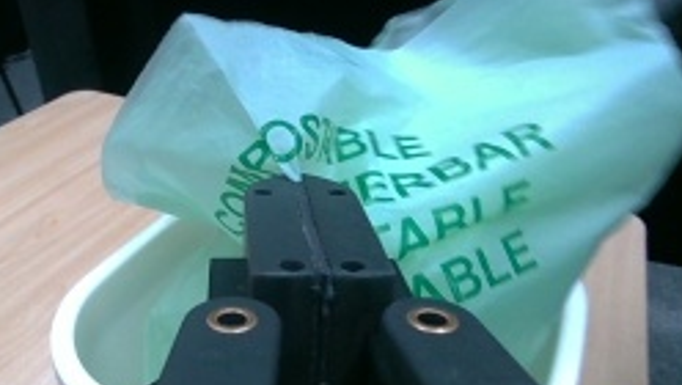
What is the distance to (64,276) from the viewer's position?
39.3cm

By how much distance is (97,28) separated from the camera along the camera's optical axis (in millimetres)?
1507

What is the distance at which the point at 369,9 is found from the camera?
1183 mm

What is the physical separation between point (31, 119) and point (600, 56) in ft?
1.95

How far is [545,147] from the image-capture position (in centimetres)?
14.5

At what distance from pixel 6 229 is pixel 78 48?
119.3 centimetres

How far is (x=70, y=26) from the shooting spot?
1440 mm

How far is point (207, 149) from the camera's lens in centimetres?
12.8

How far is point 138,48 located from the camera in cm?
148.1

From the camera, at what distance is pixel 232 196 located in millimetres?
128

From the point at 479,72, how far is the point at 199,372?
12.8 centimetres

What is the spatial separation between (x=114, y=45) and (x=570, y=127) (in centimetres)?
155.0

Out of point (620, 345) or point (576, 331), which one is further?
point (620, 345)

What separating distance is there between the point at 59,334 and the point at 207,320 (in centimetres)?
9.1

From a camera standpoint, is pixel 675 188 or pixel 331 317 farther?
pixel 675 188

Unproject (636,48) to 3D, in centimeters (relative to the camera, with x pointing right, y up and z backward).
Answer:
(7.3, 3.6, -16.6)

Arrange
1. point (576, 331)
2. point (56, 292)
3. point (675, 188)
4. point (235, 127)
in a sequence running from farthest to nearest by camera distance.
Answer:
point (675, 188) → point (56, 292) → point (576, 331) → point (235, 127)

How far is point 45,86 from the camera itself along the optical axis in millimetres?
1516

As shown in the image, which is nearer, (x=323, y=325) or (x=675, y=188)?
(x=323, y=325)

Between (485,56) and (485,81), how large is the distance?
0.01 m

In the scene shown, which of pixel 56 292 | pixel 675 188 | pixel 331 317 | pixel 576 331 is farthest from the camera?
pixel 675 188

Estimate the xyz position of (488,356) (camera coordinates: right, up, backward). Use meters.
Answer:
(0.016, -0.019, -0.071)

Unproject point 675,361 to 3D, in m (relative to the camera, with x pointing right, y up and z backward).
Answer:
(0.651, -0.337, -1.274)
